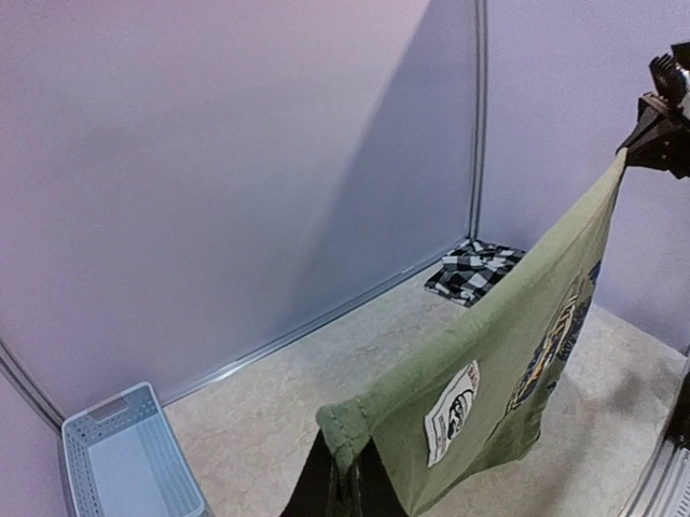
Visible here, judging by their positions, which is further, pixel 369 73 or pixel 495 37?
pixel 495 37

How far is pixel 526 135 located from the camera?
829 millimetres

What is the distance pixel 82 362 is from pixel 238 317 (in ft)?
1.08

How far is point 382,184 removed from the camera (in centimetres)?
80.9

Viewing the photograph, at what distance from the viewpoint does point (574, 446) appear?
1.590 feet

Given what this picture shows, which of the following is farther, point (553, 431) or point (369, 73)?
point (369, 73)

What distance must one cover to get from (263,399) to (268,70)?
595 millimetres

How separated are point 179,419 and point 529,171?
1.00m

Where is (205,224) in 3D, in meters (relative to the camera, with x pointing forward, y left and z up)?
(0.601, 0.236, 0.049)

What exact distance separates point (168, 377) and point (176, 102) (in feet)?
1.72

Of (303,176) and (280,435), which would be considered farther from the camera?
(303,176)

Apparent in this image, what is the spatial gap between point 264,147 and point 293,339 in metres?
0.42

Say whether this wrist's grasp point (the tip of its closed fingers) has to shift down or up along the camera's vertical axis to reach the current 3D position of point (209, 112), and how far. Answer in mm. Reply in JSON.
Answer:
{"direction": "up", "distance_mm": 276}

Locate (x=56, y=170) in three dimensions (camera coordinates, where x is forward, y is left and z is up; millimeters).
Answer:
(415, 418, 121)

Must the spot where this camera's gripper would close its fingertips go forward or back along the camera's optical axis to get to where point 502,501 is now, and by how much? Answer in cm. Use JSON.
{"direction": "forward", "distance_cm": 34.3}

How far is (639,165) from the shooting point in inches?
12.40

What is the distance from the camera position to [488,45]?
0.80m

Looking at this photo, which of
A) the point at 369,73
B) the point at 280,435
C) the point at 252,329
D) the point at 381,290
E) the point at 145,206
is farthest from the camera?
the point at 381,290

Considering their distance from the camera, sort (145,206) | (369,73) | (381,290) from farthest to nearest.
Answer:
(381,290) > (369,73) > (145,206)

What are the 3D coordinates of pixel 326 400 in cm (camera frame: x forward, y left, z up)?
(64.5, 3.0, -27.4)

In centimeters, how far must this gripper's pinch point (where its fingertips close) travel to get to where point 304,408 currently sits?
59.1

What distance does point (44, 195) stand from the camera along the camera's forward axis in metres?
0.41

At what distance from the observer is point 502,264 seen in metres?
0.88

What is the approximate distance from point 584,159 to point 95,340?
109.4cm

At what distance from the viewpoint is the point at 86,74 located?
0.39 m

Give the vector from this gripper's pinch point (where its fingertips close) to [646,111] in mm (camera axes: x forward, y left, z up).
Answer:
(214, -358, 220)

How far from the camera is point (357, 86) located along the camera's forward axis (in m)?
0.67
